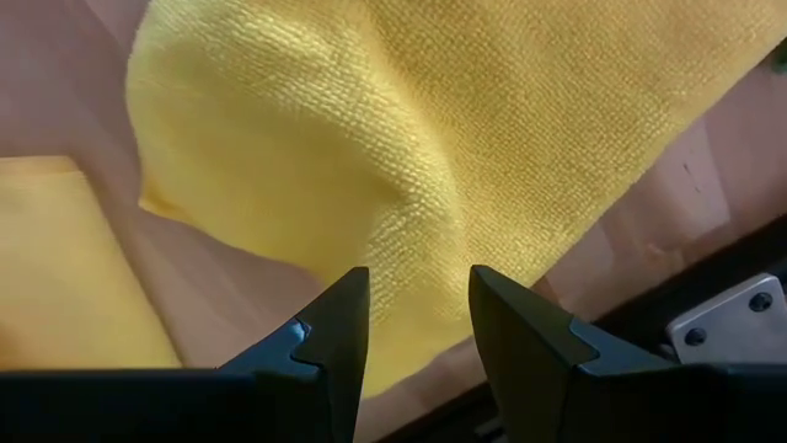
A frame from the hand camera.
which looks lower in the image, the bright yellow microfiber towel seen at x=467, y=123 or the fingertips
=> The fingertips.
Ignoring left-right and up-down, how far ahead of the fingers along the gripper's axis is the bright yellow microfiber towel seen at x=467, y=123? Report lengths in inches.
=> About 0.7 inches.
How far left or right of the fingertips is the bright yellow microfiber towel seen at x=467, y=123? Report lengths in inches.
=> Right 0.4 inches.
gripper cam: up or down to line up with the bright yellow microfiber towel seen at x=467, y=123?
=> Up.
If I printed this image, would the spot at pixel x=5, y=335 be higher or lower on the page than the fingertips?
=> Lower.
